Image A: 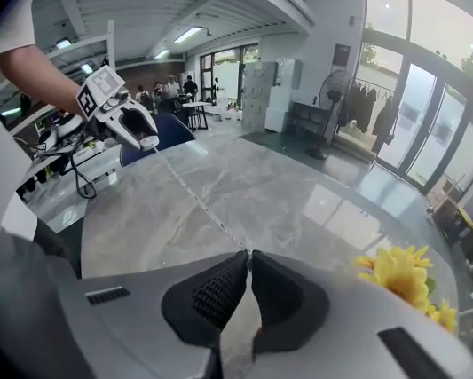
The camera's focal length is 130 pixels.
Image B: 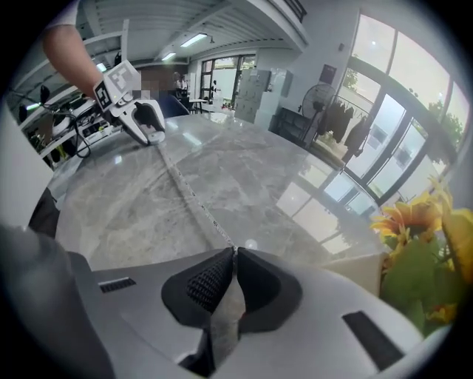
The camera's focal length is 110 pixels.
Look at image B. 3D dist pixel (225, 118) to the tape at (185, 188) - 44.5 centimeters
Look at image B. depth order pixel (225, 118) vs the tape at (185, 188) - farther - pixel (225, 118)
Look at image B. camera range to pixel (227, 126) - 37.0 centimeters
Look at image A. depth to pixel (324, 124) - 234.0 centimeters
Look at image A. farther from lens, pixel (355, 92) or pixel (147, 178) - pixel (355, 92)
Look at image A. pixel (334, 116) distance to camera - 207.3 centimeters
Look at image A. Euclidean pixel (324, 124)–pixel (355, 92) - 92.0 centimeters
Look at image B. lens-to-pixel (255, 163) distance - 24.0 centimeters
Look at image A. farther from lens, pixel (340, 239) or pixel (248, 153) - pixel (248, 153)
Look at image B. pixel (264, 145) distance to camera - 31.4 centimeters
